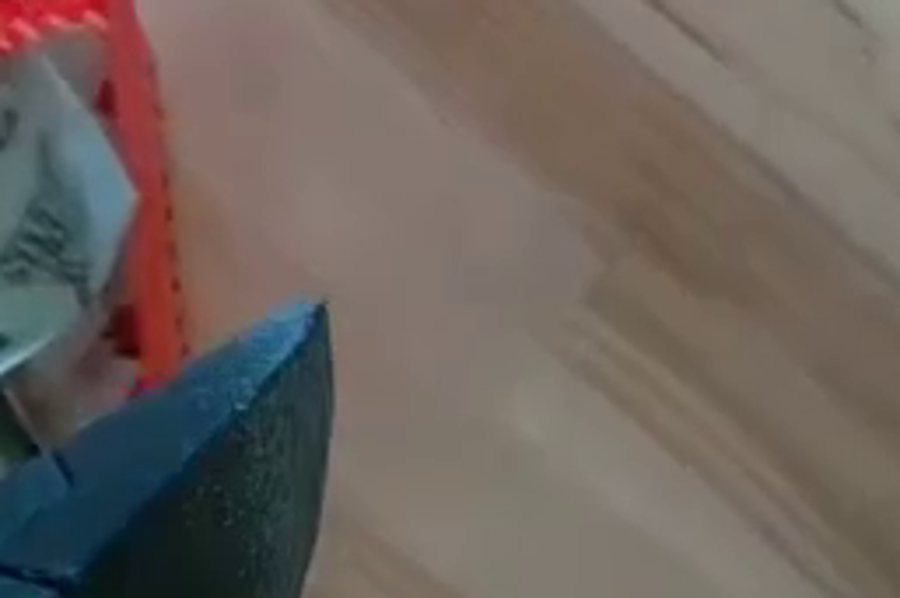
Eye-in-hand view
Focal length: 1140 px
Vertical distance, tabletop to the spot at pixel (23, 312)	0.03 m.
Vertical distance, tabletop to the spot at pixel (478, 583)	0.00 m.
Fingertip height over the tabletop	0.13 m.
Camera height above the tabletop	0.24 m.
